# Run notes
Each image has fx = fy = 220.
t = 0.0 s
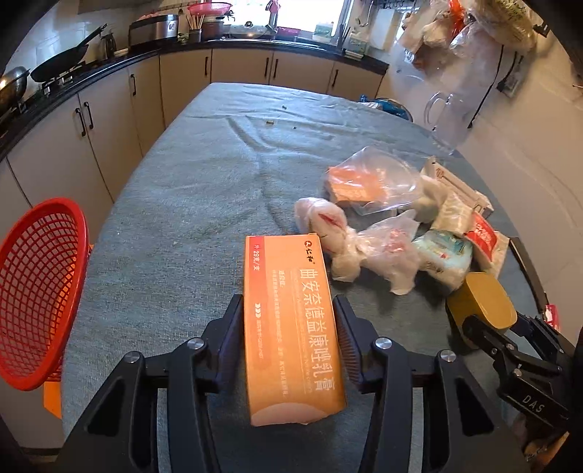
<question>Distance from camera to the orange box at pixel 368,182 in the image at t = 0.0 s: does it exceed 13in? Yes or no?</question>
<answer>No</answer>
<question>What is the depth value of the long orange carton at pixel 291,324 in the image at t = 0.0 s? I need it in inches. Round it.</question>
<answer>4in</answer>
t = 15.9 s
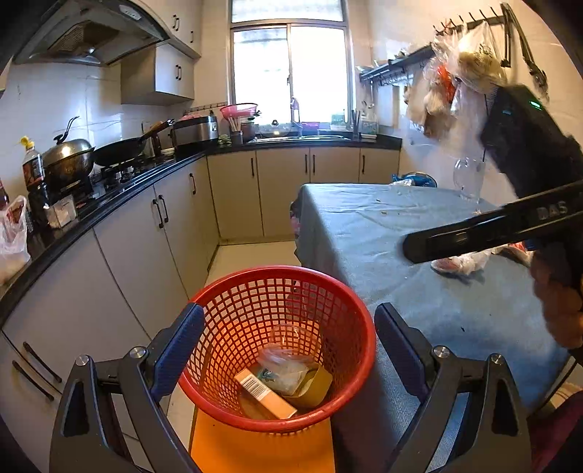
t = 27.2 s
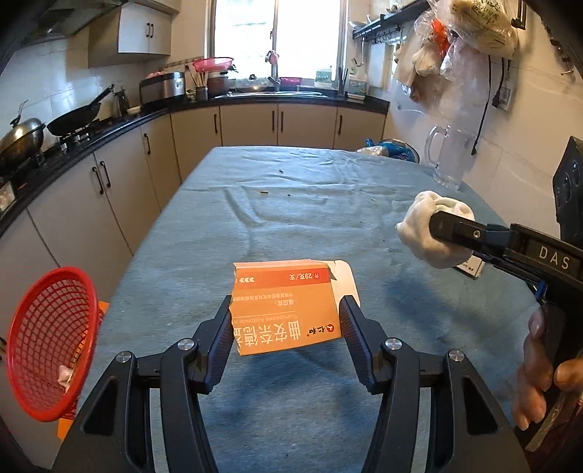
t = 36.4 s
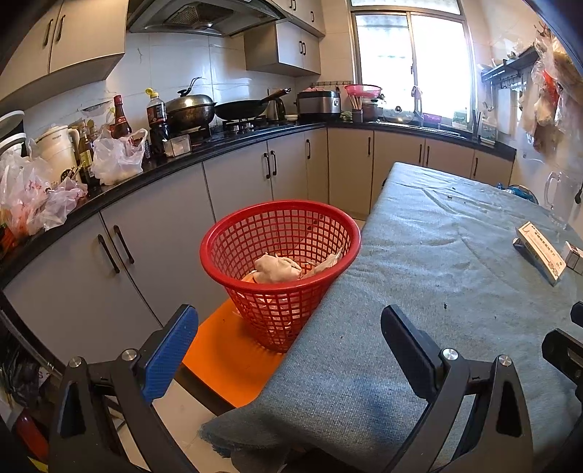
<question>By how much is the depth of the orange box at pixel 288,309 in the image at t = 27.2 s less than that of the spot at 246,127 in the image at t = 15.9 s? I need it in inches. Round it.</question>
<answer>59in</answer>
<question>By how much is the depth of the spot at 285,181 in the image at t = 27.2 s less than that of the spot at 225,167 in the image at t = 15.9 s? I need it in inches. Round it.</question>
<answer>43in</answer>
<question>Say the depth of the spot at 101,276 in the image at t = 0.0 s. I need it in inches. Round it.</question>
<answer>5in</answer>
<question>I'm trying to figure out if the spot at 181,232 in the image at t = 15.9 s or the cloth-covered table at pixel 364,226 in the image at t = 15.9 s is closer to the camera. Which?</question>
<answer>The cloth-covered table at pixel 364,226 in the image at t = 15.9 s</answer>
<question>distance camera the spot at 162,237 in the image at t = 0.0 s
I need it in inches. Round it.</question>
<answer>6in</answer>
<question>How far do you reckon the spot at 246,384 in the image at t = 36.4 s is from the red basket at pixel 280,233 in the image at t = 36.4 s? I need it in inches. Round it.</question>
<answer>10in</answer>
